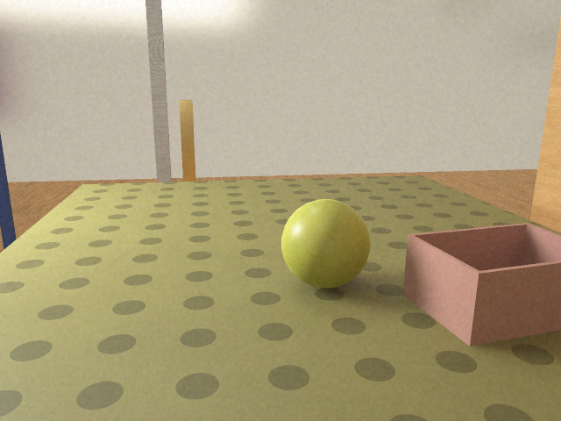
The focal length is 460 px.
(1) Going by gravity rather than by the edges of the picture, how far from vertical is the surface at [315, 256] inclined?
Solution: 1°
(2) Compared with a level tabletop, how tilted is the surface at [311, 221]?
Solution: 46°
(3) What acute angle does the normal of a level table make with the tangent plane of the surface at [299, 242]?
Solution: 14°
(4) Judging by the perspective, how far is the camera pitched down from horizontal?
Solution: 15°
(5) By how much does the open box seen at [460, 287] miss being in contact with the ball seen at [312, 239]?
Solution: 2.6 centimetres
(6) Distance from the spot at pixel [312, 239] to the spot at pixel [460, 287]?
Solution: 9.9 centimetres
